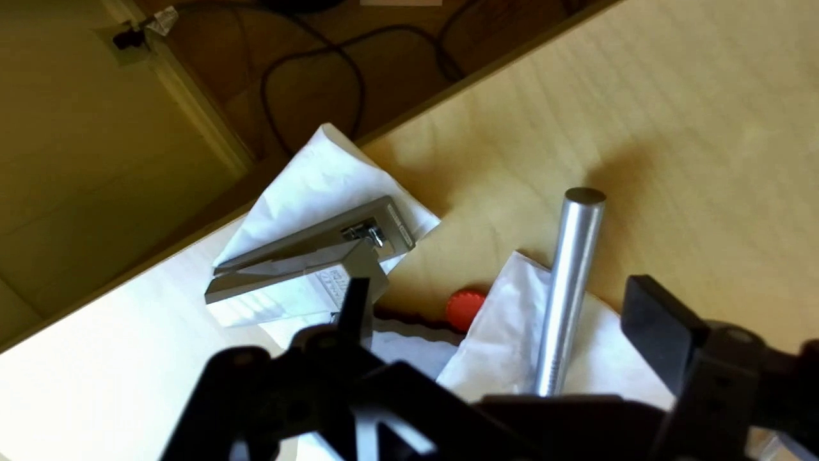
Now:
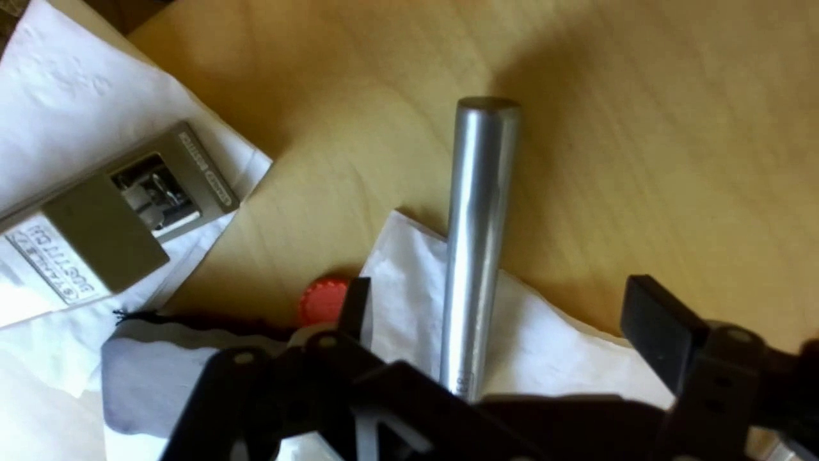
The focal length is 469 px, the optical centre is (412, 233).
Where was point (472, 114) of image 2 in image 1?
[574, 204]
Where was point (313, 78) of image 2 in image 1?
[470, 172]
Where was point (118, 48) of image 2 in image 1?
[359, 159]
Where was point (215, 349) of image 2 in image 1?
[396, 334]
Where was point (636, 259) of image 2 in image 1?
[684, 288]
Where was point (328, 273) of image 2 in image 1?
[466, 287]
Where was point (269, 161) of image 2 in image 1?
[437, 220]
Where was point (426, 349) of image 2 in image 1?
[529, 339]
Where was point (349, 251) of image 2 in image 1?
[481, 273]
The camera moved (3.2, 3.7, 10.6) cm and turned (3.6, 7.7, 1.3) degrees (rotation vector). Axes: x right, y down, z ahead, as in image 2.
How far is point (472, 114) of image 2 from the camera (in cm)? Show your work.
Same point in image 1: (574, 204)
Lens distortion: small
Without the rotation = (574, 204) rotated by (-3.6, -7.7, -1.3) degrees = (506, 231)
Disparity in y = 231 − 114 = 117 px
Pixels from centre = 231 − 233 = -2 px
Depth = (focal length × move down − pixels from centre × move ahead) ÷ disparity = (469 × 3.7 − (-2) × 10.6) ÷ 117 = (1735.3 − (-21.2)) ÷ 117 = 1756.5 ÷ 117 = 15.0 cm
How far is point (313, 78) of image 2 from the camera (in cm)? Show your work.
Same point in image 1: (470, 172)
Lens distortion: small
Without the rotation = (470, 172) rotated by (-3.6, -7.7, -1.3) degrees = (405, 202)
Disparity in y = 202 − 78 = 124 px
Pixels from centre = 202 − 233 = -31 px
Depth = (focal length × move down − pixels from centre × move ahead) ÷ disparity = (469 × 3.7 − (-31) × 10.6) ÷ 124 = (1735.3 − (-328.6)) ÷ 124 = 2063.9 ÷ 124 = 16.6 cm
